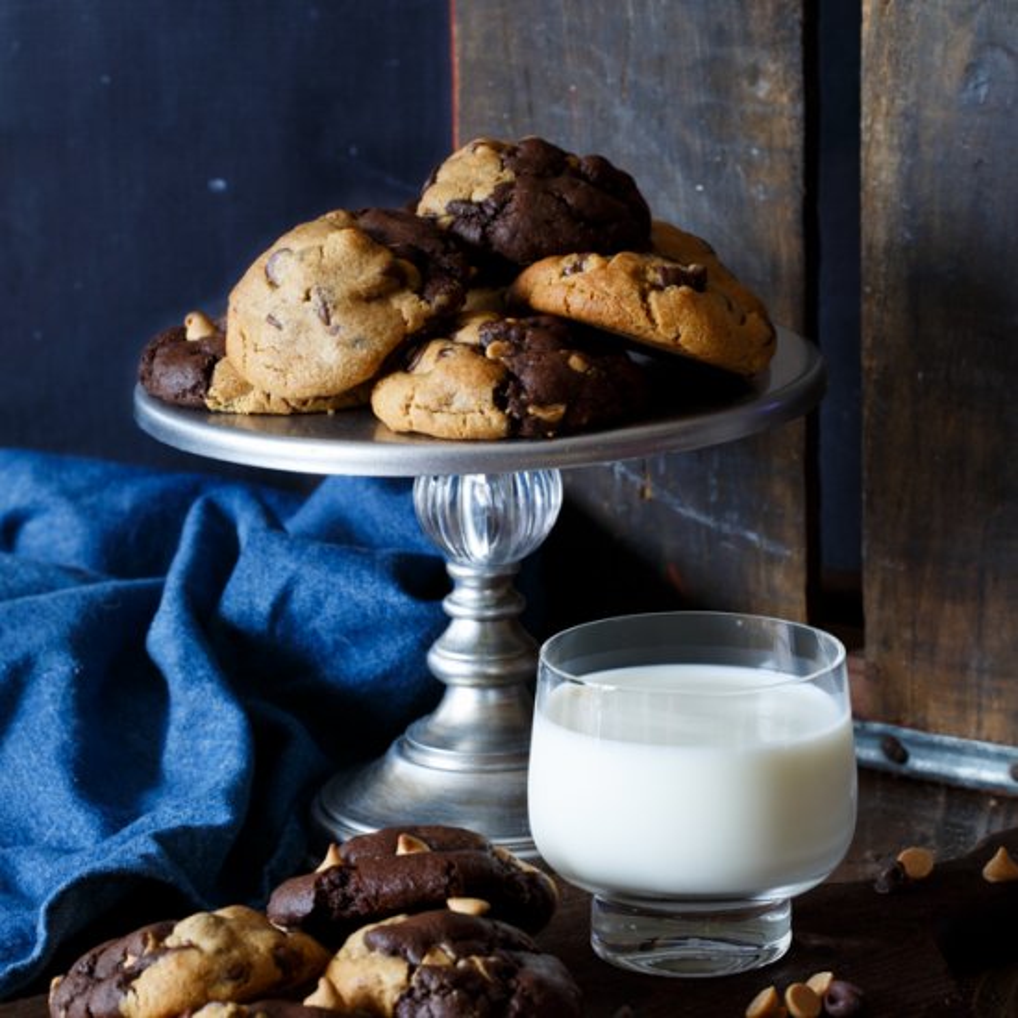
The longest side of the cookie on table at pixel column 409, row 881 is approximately 7 centimeters.
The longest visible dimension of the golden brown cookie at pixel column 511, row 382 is 8 centimeters.
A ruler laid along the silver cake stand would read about 22 centimeters.
